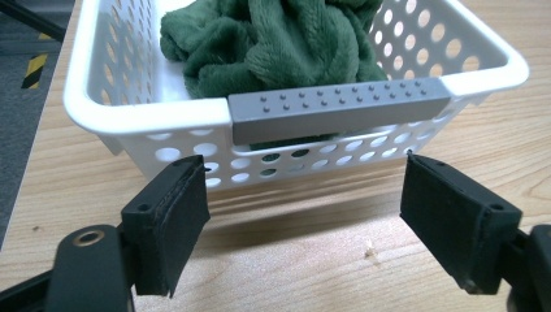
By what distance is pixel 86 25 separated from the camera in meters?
0.102

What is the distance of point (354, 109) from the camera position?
9.5 cm

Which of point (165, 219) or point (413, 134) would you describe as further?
point (413, 134)

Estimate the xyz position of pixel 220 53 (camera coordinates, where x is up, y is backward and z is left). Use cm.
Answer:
(5.7, -15.7, 3.1)

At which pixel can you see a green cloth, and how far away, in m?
(280, 44), 0.120 m

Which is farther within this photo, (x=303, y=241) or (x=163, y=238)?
(x=303, y=241)

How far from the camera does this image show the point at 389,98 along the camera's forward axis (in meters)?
0.098

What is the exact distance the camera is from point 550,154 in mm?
193

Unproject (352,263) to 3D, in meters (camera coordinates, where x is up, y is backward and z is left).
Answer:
(-0.053, -0.139, -0.038)

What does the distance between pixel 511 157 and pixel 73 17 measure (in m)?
0.346

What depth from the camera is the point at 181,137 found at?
0.270 feet

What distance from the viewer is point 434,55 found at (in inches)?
6.14

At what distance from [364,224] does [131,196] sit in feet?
0.408

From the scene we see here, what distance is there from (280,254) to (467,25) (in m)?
0.144

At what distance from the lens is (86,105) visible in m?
0.083

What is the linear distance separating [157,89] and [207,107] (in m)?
0.119

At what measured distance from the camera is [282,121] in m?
0.090

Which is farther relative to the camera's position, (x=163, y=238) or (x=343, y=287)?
(x=343, y=287)

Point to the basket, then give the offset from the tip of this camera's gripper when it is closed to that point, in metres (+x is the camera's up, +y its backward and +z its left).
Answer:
(150, 122), offset (0.017, 0.030, 0.047)
